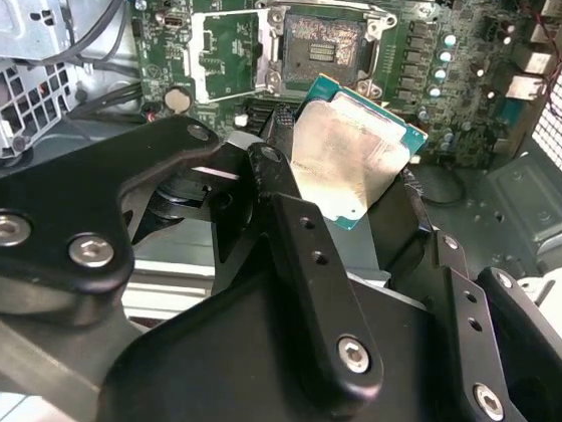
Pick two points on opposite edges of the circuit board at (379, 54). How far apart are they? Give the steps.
True size ≈ 28.4 cm
Edges: (139, 54), (511, 54)
Apparent size = 511 - 139 = 372 px
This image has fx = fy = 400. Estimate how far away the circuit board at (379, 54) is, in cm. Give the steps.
Depth = focal length * true size / apparent size = 400 * 28.4 / 372 = 30.5 cm
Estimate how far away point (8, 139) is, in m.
0.264
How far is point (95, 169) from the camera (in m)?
0.075
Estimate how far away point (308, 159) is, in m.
0.143
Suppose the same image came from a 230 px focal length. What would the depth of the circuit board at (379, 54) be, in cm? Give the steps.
Depth = focal length * true size / apparent size = 230 * 28.4 / 372 = 17.6 cm
